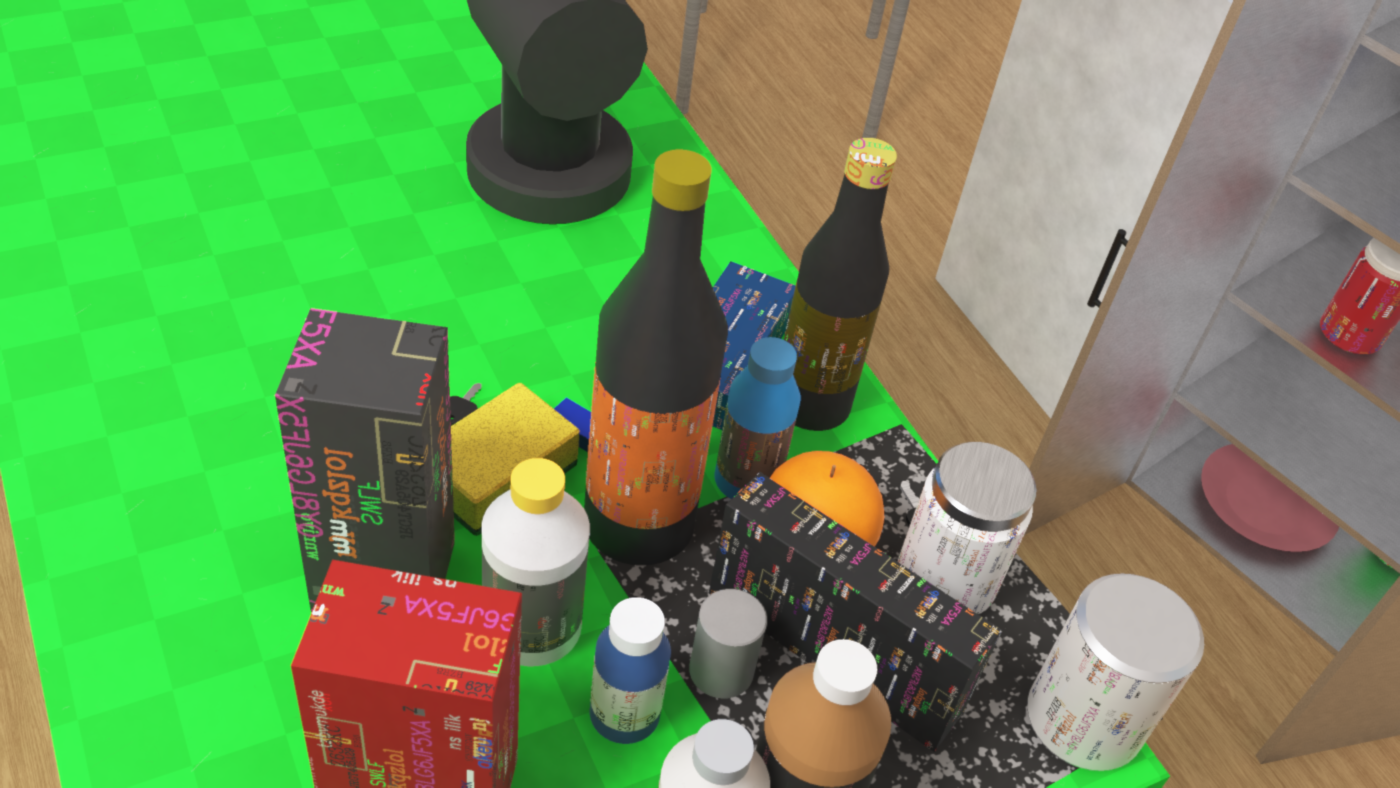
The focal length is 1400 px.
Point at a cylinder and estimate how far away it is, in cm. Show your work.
Location: (727, 643)
Opposite edges: (713, 696), (740, 590)
Apparent size = sqrt((740 - 713)^2 + (696 - 590)^2) = 109 px
Real size: about 7.0 cm
Distance from the camera = focal length * real size / apparent size = 1400 * 7.0 / 109 = 89.9 cm
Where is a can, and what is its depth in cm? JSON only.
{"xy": [1114, 671], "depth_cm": 78.2}
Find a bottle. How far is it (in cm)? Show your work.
Location: (656, 379)
Opposite edges: (596, 352), (722, 362)
Apparent size = sqrt((722 - 596)^2 + (362 - 352)^2) = 126 px
Real size: about 7.4 cm
Distance from the camera = focal length * real size / apparent size = 1400 * 7.4 / 126 = 82.2 cm
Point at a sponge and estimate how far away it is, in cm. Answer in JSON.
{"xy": [503, 447], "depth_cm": 93.3}
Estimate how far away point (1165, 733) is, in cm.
192.9
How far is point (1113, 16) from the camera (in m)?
1.94
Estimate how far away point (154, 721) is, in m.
0.81
